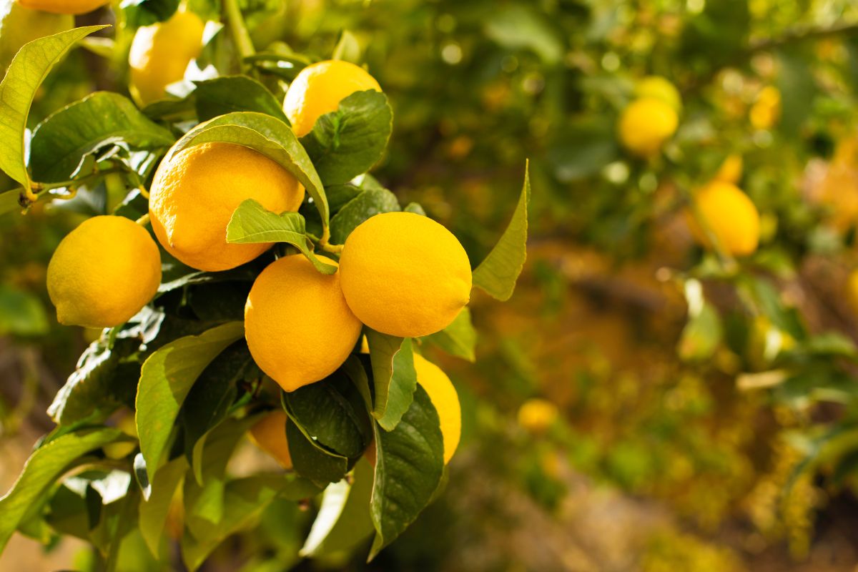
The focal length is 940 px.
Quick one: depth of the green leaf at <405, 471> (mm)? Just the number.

452

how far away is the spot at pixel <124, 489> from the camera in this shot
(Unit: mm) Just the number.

537

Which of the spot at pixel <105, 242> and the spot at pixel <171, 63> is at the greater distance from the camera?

spot at pixel <171, 63>

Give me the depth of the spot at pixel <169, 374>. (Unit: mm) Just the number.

453

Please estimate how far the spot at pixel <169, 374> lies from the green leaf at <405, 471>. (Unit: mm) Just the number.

123

